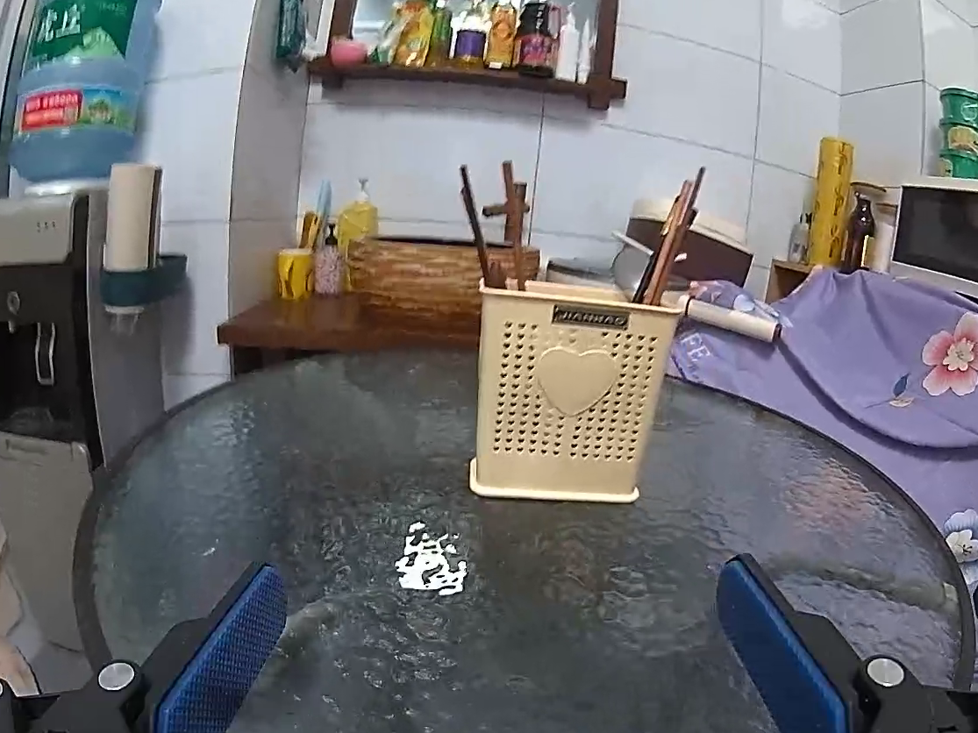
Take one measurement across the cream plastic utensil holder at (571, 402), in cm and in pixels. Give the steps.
Physical size ≈ 13.1 cm
Edges: (478, 386), (658, 398)
Size in pixels = sqrt((658 - 478)^2 + (398 - 386)^2) = 180 px
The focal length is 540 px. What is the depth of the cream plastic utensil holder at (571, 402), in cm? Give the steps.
Depth = focal length * physical size / size in pixels = 540 * 13.1 / 180 = 39.3 cm
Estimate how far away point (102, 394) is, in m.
0.72
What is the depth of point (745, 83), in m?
1.17
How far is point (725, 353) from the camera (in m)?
0.91
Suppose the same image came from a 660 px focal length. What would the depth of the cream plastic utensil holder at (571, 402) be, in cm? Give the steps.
Depth = focal length * physical size / size in pixels = 660 * 13.1 / 180 = 48.0 cm
